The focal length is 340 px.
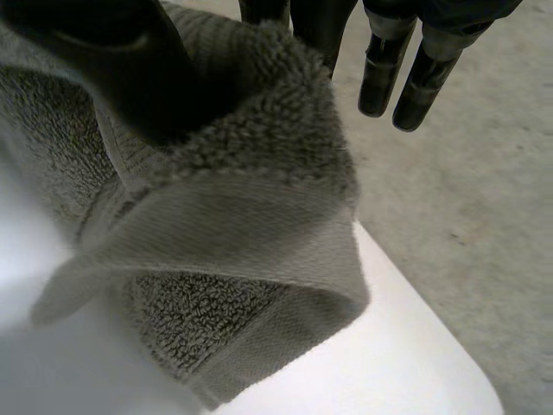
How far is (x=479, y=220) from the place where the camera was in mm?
539

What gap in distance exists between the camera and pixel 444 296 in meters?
0.578

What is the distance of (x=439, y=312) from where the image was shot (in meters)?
0.585

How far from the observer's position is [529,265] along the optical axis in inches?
20.39

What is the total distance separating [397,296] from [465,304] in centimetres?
14.9

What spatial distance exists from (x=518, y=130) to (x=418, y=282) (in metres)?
0.284

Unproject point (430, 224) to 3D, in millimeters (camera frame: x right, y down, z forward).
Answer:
(265, 33, 571)

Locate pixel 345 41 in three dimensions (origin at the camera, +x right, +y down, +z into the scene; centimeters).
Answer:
(12.4, -28.3, 58.6)

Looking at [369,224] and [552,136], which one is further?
[369,224]

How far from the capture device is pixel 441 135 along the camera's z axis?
1.782 ft

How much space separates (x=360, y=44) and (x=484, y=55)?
0.188 m

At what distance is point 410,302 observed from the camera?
0.533 meters

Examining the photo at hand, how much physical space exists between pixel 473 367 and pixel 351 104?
481 millimetres

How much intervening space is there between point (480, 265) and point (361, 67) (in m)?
0.383

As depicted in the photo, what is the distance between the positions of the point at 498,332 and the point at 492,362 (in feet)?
0.181

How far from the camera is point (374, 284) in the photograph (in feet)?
1.585

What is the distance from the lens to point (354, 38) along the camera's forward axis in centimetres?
57.8

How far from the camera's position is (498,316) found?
54.6cm

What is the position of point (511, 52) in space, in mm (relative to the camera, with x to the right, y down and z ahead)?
(344, -221, 488)
